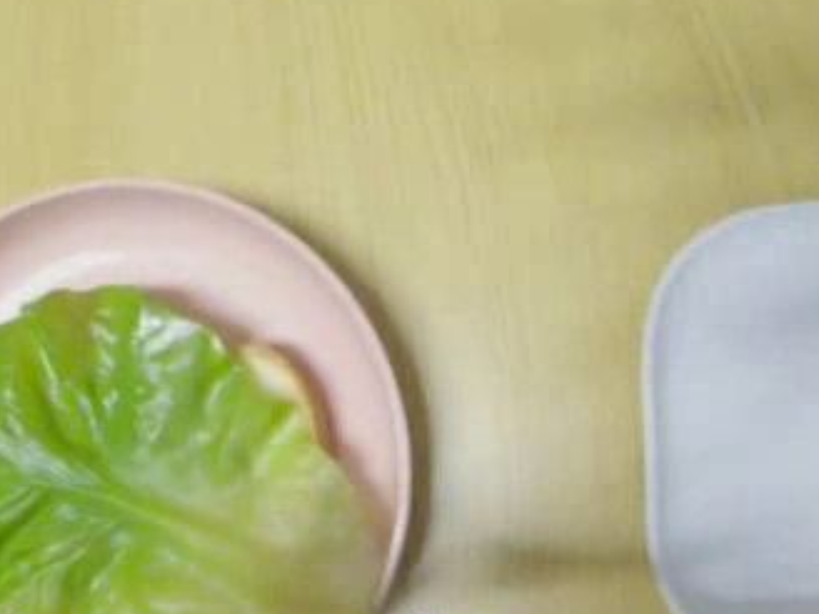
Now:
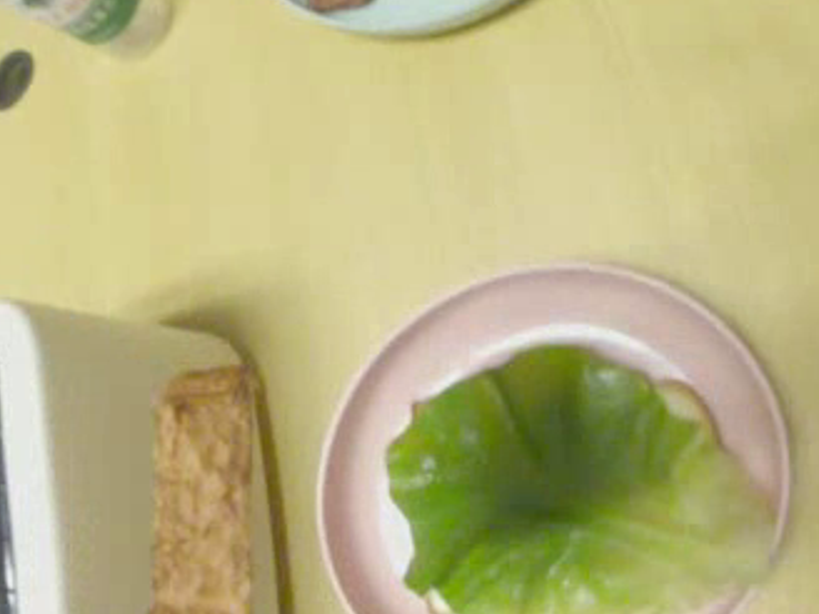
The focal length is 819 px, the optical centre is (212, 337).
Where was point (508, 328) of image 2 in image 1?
[76, 260]
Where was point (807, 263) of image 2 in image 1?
[486, 204]
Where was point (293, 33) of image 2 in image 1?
out of view
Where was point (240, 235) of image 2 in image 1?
out of view
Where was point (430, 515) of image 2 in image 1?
out of view
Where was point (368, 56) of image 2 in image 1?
out of view
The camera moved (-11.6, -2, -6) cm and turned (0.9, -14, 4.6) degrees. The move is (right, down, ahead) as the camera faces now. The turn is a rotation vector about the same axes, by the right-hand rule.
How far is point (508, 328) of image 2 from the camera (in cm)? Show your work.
Same point in image 1: (76, 260)
Lens distortion: too large to triangulate
Depth by eye ~ 36.0 cm
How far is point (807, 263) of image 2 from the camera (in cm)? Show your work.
Same point in image 1: (486, 204)
Lens distortion: too large to triangulate
Depth by eye ~ 29.4 cm
